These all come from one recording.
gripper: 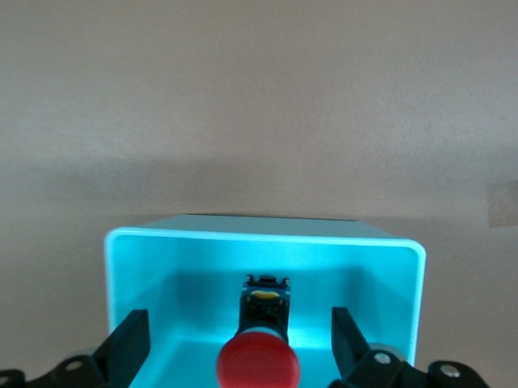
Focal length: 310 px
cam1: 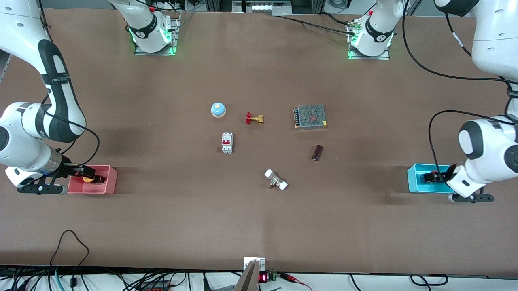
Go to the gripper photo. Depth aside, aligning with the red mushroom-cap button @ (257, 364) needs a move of 0.009 meters to the right and 0.007 meters down.
